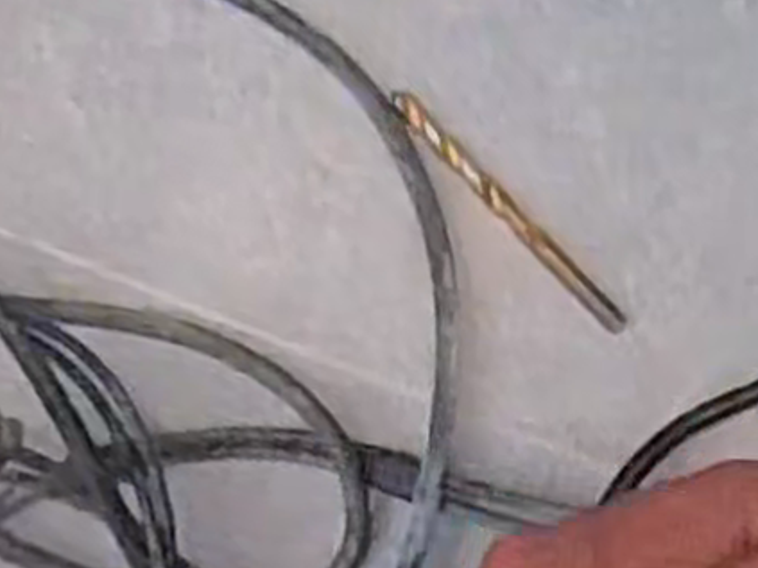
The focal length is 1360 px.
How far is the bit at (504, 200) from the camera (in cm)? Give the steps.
Edges: (392, 91), (623, 330)
Physical size: about 9.8 cm
Size in pixels = sqrt((623 - 392)^2 + (330 - 91)^2) = 332 px
Depth = focal length * physical size / size in pixels = 1360 * 9.8 / 332 = 40.1 cm
